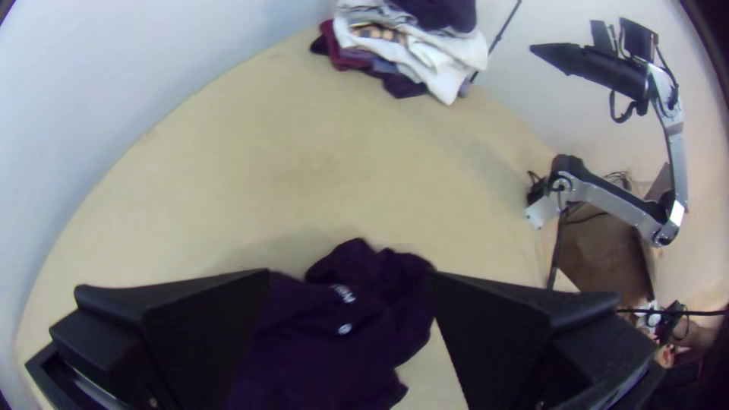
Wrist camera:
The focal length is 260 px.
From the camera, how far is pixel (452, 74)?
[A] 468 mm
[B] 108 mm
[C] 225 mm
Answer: A
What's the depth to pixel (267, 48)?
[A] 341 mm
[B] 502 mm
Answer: B
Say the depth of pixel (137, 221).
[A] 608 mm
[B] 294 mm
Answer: B
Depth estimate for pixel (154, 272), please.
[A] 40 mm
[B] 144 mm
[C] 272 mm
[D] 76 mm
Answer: C
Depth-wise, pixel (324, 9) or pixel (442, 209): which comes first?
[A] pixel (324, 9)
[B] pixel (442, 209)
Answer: B
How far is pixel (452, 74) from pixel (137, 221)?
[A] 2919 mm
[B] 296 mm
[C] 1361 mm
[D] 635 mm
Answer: D
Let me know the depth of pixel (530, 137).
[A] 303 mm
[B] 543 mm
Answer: B
